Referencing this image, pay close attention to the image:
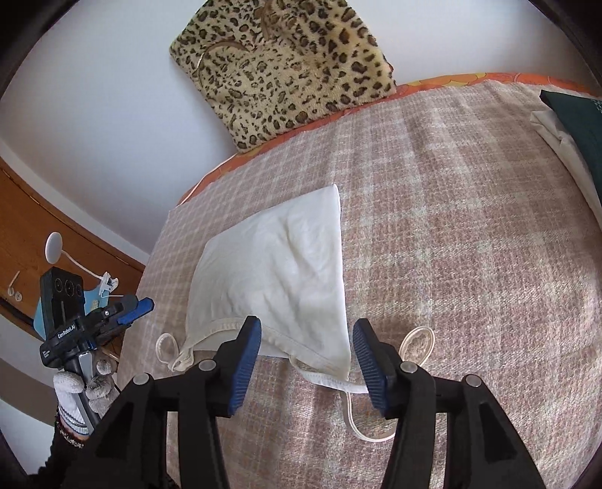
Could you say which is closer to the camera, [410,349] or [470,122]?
[410,349]

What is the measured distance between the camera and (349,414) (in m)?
0.127

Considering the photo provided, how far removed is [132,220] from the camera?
1096mm

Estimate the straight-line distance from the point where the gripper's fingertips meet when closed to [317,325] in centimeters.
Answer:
3.3

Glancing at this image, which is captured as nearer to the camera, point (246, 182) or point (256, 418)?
point (256, 418)

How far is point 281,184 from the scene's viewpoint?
1.004 ft

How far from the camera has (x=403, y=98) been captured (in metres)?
0.255

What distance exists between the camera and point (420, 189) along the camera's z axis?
0.177 metres

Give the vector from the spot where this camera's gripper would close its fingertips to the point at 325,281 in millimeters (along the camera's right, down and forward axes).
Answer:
(15, -21, 44)

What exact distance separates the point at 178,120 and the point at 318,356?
68.6cm

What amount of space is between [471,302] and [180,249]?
0.472 m

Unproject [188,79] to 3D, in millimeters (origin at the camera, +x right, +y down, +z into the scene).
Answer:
(-281, -442, 381)

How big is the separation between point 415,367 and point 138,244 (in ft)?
6.206

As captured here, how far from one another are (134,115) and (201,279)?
2.159 feet

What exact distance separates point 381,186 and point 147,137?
2.509ft

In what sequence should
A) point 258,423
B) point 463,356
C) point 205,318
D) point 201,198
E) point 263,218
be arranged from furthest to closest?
1. point 201,198
2. point 263,218
3. point 205,318
4. point 258,423
5. point 463,356

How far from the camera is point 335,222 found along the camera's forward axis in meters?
0.200

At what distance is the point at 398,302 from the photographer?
148 millimetres

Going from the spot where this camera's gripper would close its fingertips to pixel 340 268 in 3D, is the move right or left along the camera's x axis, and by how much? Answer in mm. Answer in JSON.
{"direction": "right", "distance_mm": 27}

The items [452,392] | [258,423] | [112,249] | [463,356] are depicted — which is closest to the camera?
[452,392]

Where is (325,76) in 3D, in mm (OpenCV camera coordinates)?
(36, -307, 293)

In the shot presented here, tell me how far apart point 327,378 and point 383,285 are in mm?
76

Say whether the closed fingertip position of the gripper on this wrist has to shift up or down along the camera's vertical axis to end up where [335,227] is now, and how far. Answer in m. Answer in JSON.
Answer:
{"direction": "up", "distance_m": 0.066}

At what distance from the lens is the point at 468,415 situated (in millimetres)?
46

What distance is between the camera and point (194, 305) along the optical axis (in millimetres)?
247

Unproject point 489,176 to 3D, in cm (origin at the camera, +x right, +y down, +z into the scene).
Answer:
(15.9, -7.2, 14.1)

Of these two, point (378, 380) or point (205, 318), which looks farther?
point (205, 318)
